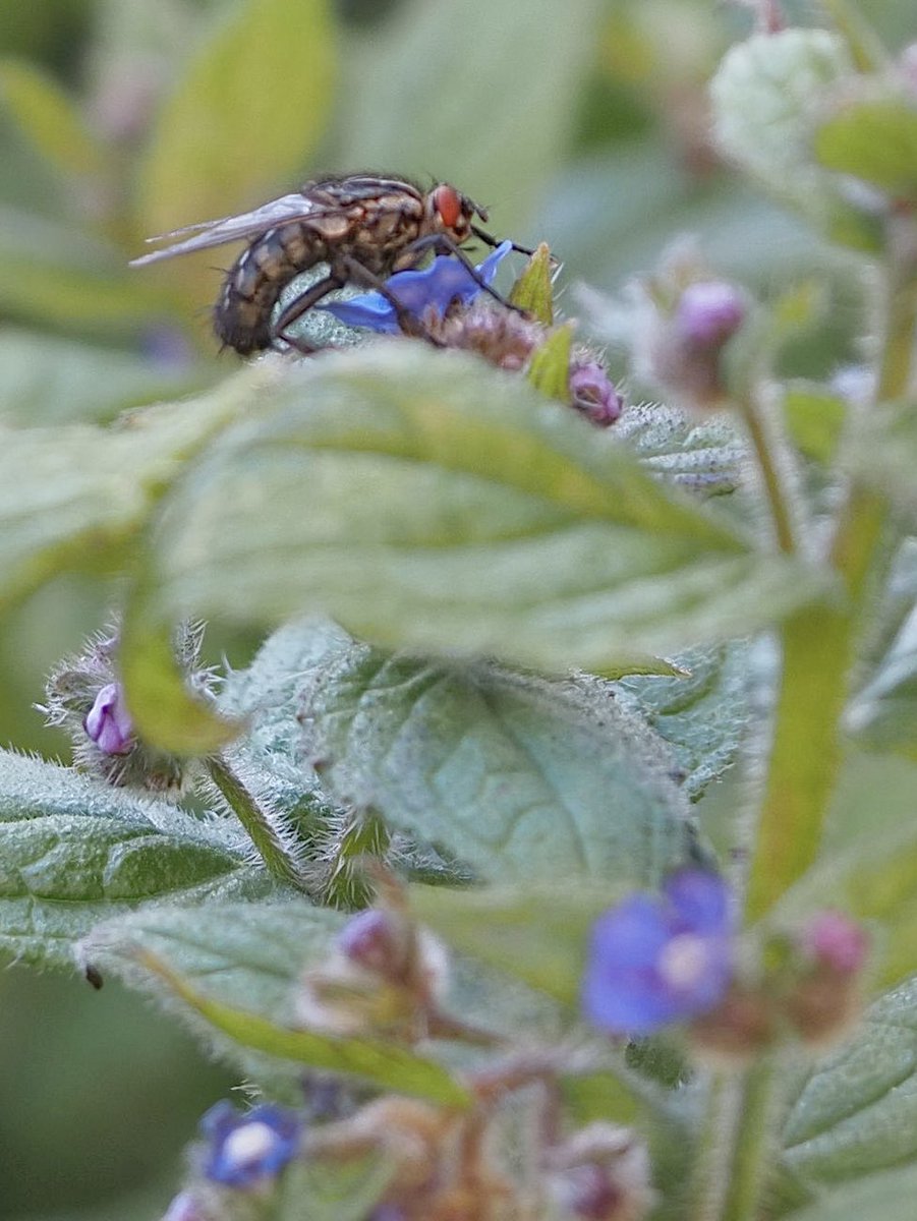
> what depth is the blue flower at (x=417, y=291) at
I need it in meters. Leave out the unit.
0.102
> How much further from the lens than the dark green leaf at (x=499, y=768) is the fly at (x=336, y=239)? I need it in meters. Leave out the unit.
0.027
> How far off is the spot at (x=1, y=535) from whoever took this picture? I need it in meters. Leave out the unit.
0.075
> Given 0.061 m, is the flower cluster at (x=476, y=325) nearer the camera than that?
no
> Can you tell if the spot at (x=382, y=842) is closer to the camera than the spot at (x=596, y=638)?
no
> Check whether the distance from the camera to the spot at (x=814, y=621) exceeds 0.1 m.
no
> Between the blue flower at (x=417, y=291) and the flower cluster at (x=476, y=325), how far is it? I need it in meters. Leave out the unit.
0.009
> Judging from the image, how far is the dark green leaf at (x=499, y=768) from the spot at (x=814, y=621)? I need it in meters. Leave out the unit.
0.014
